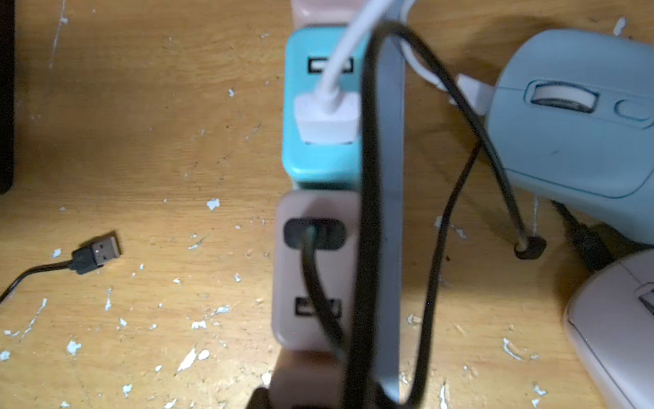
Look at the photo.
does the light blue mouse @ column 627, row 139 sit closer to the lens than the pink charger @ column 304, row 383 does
No
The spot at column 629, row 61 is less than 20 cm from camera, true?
Yes
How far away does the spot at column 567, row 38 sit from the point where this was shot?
Approx. 13.8 cm
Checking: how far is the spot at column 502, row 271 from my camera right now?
Approx. 16.2 cm
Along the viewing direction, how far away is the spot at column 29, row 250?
Approx. 18.9 cm
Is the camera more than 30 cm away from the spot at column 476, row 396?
No
